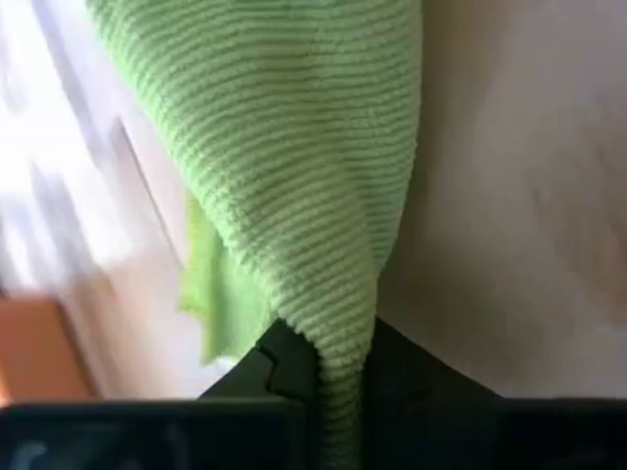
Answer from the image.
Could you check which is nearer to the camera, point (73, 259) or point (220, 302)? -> Point (220, 302)
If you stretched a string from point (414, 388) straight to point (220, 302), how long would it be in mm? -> 97 mm
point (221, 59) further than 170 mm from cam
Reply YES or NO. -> NO
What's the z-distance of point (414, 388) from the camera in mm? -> 61 mm
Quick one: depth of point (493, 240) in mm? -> 95 mm
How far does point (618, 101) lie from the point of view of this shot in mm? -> 77 mm
